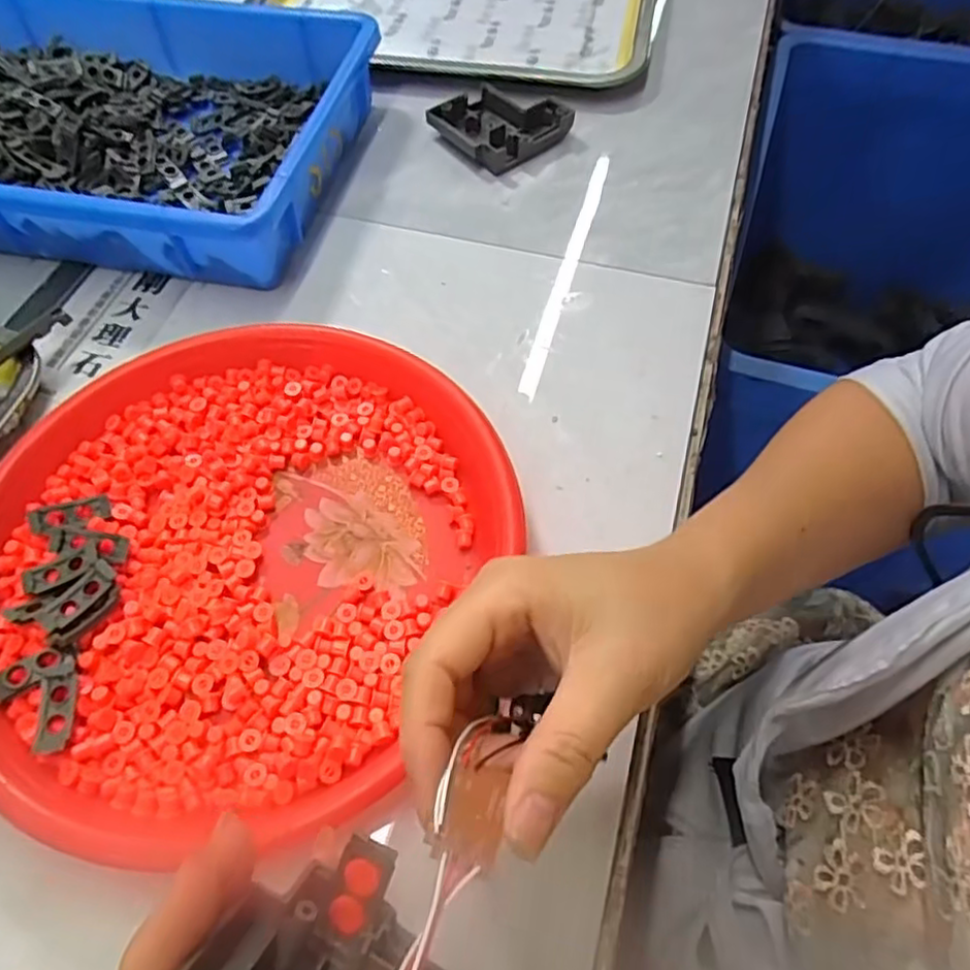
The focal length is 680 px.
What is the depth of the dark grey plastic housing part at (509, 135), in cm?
50.6
